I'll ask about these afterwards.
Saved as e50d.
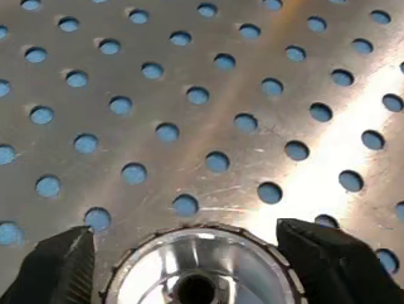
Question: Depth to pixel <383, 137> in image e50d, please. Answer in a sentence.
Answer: Its depth is about 15.3 cm.

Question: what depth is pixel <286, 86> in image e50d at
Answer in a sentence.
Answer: It's about 16.0 cm away.

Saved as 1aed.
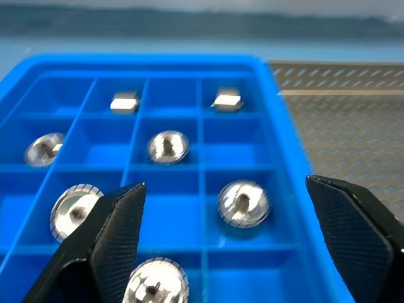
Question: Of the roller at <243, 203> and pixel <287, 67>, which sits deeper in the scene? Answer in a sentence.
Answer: Pixel <287, 67> sits farther back.

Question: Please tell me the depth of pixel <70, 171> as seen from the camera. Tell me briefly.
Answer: Looks like 18.9 cm.

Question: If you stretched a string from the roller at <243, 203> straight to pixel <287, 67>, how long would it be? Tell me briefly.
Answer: About 18.4 cm apart.

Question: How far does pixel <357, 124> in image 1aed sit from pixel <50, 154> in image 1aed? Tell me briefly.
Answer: roughly 32.5 cm

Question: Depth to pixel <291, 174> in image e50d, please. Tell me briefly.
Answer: About 14.2 cm.

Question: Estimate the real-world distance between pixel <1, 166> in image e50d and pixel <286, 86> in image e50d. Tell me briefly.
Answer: approx 8.9 cm

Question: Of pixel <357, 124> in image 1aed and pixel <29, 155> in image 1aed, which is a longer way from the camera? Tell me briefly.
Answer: Looks like pixel <357, 124> in image 1aed.

